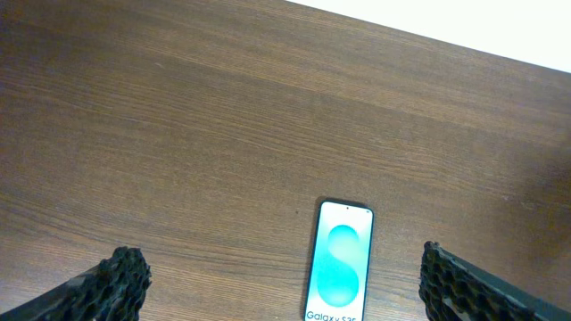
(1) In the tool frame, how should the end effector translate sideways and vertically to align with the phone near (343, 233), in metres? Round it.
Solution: 0.08m to the right and 0.18m down
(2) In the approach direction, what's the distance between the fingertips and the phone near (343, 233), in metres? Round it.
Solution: 0.23m
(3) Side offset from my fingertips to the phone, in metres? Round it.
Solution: 0.08m to the right
